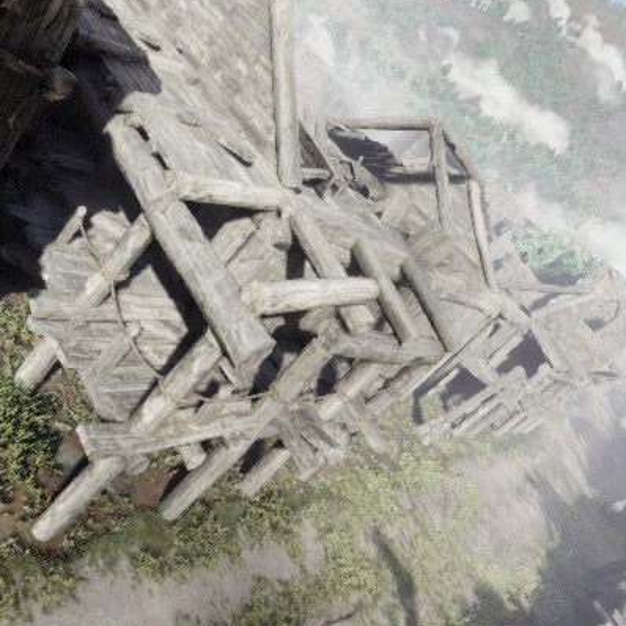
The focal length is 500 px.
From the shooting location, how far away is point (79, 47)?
8.58 metres

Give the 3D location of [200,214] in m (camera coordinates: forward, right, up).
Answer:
(20.76, -4.84, 4.20)

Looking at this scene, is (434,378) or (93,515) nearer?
(93,515)

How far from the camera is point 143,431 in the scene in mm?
6713

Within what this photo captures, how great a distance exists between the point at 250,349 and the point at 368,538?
9553 mm

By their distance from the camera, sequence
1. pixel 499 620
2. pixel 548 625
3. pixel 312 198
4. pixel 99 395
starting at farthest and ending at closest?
pixel 548 625
pixel 499 620
pixel 312 198
pixel 99 395

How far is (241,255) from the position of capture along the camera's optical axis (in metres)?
8.94

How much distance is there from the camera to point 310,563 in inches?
446

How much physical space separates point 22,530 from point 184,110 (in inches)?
295

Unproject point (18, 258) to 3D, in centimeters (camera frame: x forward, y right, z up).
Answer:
(785, -495, 92)

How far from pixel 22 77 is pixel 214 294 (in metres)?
3.35

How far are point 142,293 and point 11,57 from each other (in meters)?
4.79

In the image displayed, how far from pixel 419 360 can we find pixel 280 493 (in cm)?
468

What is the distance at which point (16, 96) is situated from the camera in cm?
533

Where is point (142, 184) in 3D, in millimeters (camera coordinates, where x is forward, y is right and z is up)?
(7402, -2644, 1984)

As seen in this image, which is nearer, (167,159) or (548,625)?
(167,159)

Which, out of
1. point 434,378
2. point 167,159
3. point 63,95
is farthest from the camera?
point 434,378

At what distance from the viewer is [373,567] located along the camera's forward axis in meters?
13.0

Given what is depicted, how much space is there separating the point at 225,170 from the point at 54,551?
6677 mm

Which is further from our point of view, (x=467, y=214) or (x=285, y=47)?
(x=467, y=214)

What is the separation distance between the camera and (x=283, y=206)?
871 cm

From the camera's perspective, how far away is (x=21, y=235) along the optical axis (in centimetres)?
849

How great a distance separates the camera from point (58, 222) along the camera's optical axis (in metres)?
8.75
